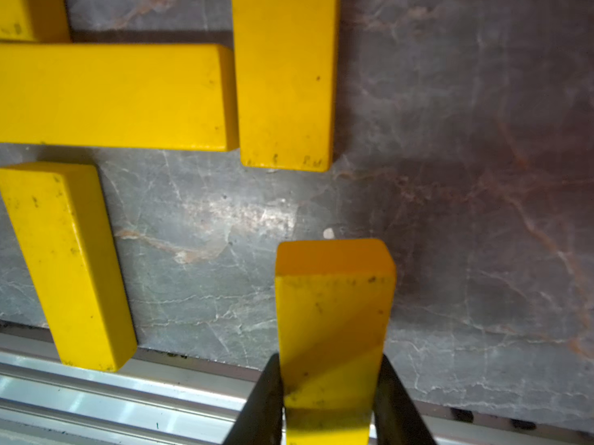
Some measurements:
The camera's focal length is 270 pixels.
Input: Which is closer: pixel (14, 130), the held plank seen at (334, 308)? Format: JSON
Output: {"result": "held plank seen at (334, 308)"}
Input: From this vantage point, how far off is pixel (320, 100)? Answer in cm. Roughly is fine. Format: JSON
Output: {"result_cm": 8}
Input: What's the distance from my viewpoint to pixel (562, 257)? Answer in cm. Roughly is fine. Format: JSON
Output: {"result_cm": 9}
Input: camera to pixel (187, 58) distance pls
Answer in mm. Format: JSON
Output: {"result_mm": 86}
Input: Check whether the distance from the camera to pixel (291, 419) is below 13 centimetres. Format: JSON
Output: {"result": true}
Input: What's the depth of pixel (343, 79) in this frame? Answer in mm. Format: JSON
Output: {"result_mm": 90}
